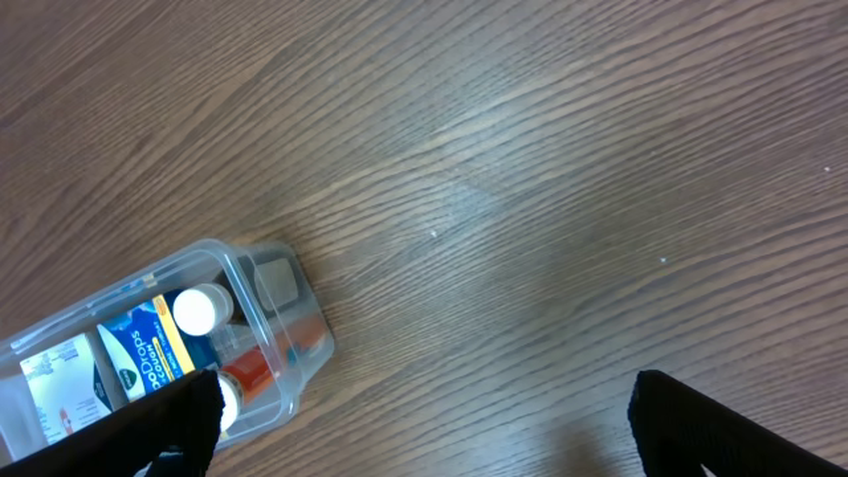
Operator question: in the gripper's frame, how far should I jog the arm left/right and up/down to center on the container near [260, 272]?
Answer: Move the gripper 0.115 m left and 0.079 m down.
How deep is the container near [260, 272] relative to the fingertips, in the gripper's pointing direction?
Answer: Something like 0.195 m.
